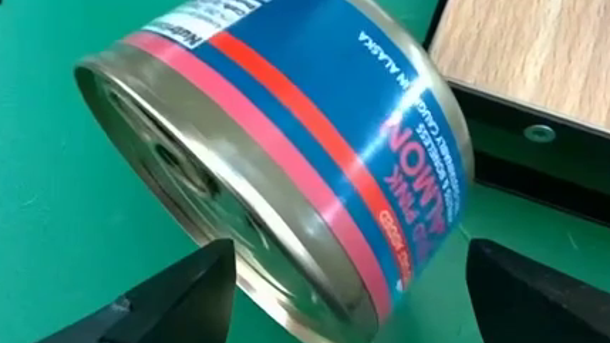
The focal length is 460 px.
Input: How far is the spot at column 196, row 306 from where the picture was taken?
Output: 7.9cm, roughly.
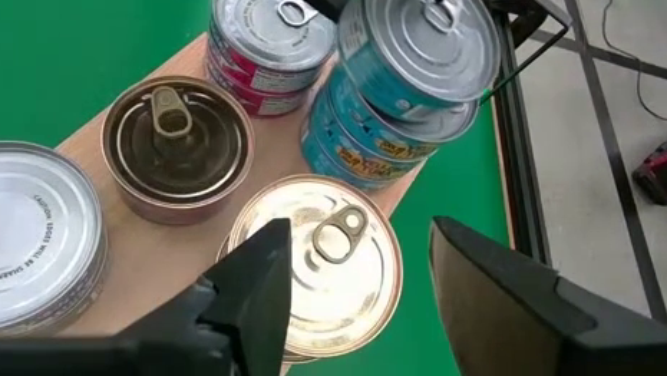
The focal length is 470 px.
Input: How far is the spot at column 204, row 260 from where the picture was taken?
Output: 29.1cm, roughly.
